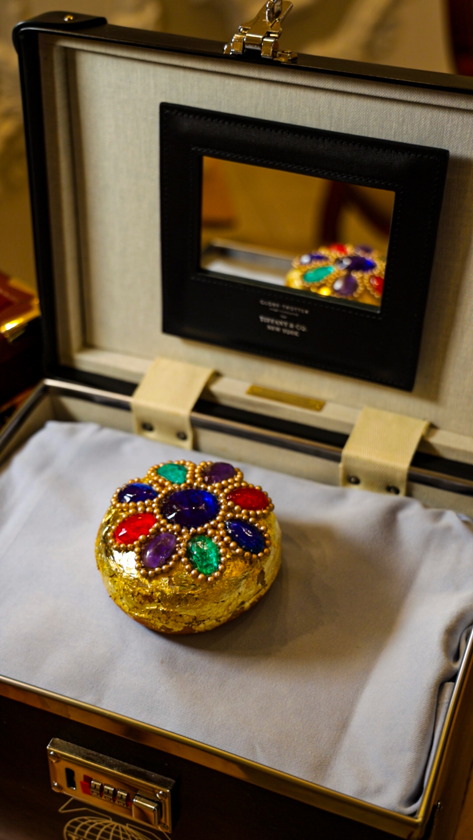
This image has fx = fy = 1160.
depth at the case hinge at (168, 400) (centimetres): 69.1
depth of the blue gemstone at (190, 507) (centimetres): 58.6
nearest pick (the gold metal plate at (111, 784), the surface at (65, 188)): gold metal plate at (111, 784)
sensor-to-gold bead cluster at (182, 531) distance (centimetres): 57.4
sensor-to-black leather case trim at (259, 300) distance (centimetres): 66.1
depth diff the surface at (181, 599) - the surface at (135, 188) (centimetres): -10.6
